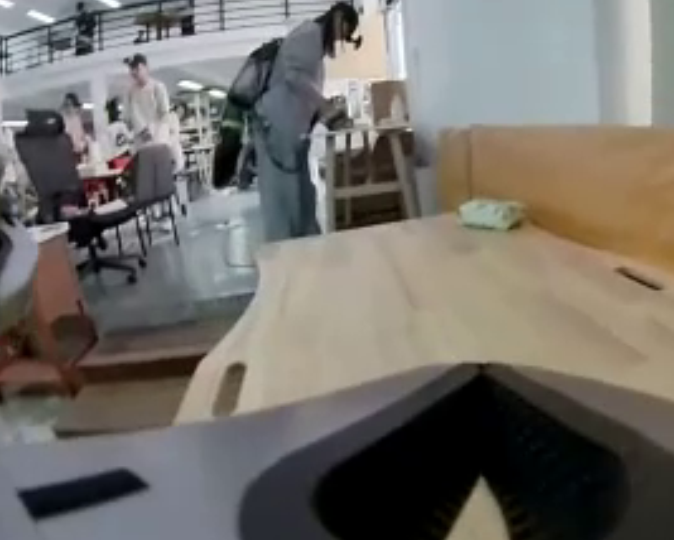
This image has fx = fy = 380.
Judge whether the hall at pixel <294, 135> lies more than 140cm away from the camera. Answer: yes
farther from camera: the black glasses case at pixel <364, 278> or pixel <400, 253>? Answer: I can't answer that: there isn't a black glasses case in the photo.
depth of pixel <549, 273>
Measure in cm. Answer: 64.3cm
